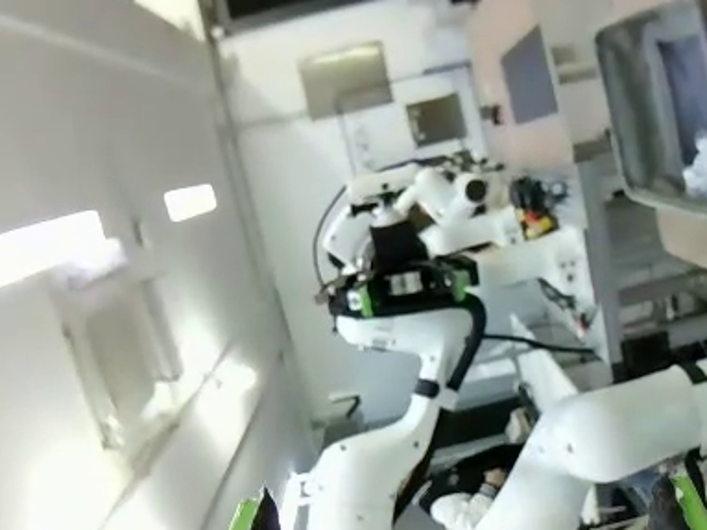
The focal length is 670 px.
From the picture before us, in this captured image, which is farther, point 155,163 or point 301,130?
point 301,130

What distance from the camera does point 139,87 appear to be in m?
4.22

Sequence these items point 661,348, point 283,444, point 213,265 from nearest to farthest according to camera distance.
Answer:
point 661,348 → point 213,265 → point 283,444

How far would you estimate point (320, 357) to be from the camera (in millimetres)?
6280

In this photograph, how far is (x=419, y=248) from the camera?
0.74 m

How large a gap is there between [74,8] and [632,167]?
11.728 ft

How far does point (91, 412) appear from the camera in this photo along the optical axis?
272.8cm

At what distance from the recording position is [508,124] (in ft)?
7.84

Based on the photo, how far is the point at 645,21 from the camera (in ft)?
2.37

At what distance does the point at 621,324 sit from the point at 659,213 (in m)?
1.09

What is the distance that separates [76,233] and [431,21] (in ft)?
12.73

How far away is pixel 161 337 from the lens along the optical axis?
3.62 m

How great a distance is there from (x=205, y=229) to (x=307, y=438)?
2.29m

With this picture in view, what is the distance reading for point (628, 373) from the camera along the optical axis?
1942 mm

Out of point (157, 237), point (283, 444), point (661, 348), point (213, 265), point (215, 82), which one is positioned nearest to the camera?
point (661, 348)

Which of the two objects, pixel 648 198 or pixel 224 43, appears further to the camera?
pixel 224 43

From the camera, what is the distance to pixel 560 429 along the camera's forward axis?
0.76 m

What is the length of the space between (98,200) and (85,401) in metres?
1.12

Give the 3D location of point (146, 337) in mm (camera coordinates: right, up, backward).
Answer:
(-1094, -361, -3457)

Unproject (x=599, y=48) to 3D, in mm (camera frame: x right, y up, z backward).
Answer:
(300, 277, -785)

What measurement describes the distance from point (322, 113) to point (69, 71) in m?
2.91

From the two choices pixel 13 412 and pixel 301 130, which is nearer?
pixel 13 412

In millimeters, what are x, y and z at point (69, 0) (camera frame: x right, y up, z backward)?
(-1634, 1512, -3441)
